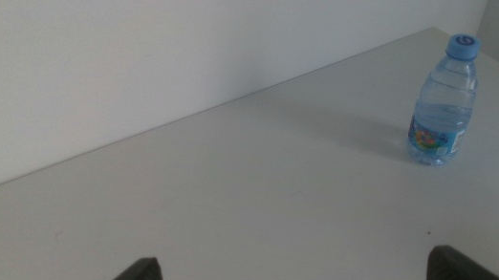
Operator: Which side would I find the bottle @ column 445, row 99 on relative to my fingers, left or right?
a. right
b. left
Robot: a.
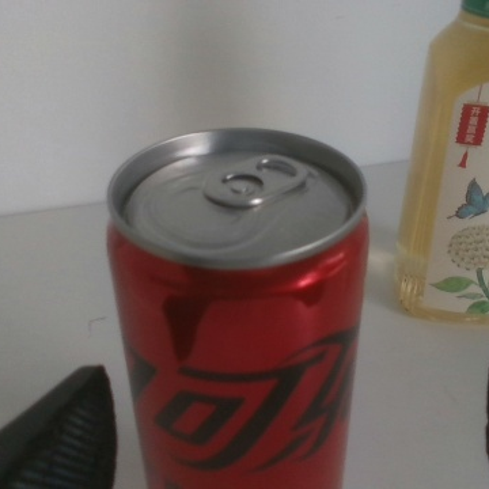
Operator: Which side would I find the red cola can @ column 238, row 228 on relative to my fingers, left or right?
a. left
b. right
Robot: a.
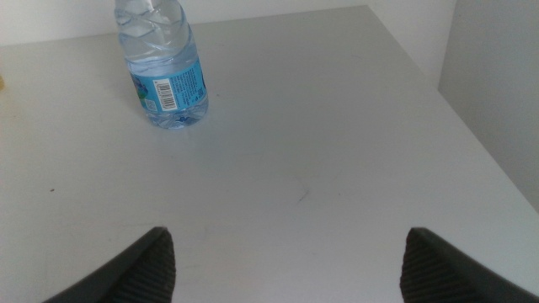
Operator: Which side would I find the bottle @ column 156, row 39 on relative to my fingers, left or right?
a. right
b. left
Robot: b.
